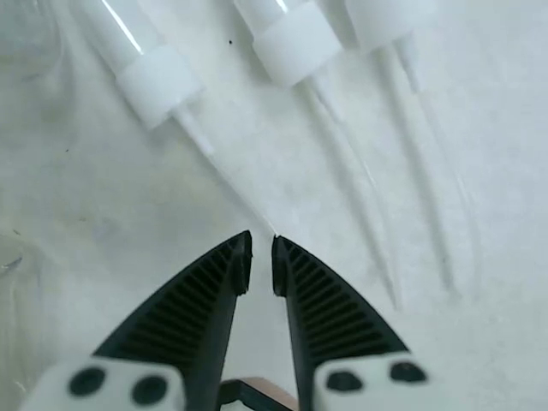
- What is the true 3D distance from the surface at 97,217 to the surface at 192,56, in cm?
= 7.5
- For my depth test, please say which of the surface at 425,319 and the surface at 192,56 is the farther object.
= surface at 425,319
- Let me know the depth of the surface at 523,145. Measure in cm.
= 14.3
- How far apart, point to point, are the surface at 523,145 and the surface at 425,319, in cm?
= 8.3
